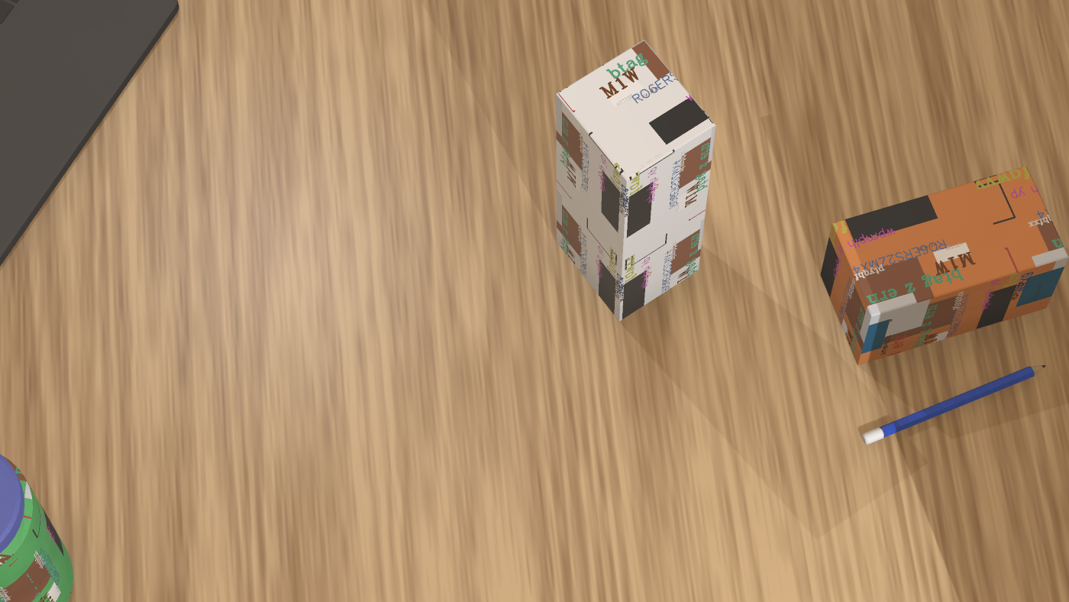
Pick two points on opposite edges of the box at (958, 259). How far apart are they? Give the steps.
Physical size: about 15.0 cm
Edge pixels: (830, 298), (1056, 230)
Apparent size = sqrt((1056 - 830)^2 + (298 - 230)^2) = 236 px
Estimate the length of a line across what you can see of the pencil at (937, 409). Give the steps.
Physical size: about 13.0 cm
Edge pixels: (862, 440), (1044, 366)
Apparent size = sqrt((1044 - 862)^2 + (440 - 366)^2) = 196 px
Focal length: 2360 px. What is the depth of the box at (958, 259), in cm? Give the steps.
Distance from the camera = focal length * physical size / apparent size = 2360 * 15.0 / 236 = 150.0 cm
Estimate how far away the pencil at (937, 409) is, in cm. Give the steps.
Distance from the camera = focal length * physical size / apparent size = 2360 * 13.0 / 196 = 156.5 cm
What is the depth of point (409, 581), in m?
1.471
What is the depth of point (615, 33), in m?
1.638
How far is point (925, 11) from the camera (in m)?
1.643
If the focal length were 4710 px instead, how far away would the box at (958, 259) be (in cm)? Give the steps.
Distance from the camera = focal length * physical size / apparent size = 4710 * 15.0 / 236 = 299.4 cm
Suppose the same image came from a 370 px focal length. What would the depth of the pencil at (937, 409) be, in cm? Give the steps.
Distance from the camera = focal length * physical size / apparent size = 370 * 13.0 / 196 = 24.5 cm
